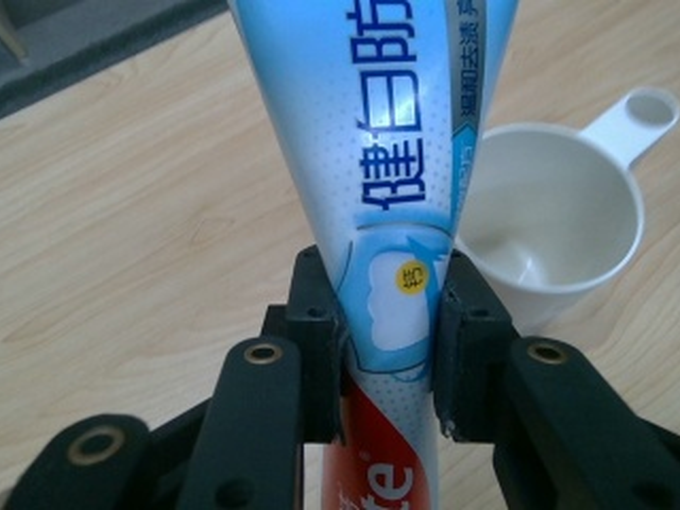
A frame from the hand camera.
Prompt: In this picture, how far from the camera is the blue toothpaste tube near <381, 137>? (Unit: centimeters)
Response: 7.8 centimeters

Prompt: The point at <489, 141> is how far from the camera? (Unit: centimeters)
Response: 20.6 centimeters

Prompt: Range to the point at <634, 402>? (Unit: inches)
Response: 9.3 inches

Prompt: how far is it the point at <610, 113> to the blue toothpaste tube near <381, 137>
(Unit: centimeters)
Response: 17.0 centimeters

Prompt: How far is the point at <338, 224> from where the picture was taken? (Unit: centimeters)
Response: 8.1 centimeters

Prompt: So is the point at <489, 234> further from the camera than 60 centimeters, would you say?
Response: no

